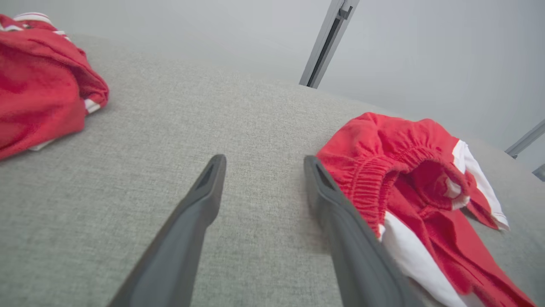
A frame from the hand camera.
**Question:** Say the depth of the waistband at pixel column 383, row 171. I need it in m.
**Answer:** about 0.154 metres

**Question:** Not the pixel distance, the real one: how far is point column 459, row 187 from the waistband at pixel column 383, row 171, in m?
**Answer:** about 0.092 metres

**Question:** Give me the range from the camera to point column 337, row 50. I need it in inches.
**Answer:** about 25.8 inches

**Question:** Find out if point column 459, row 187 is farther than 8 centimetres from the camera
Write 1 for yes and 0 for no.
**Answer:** 1

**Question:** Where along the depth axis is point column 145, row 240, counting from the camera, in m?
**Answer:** about 0.126 metres

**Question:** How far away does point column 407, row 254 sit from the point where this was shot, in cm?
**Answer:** about 14.4 centimetres

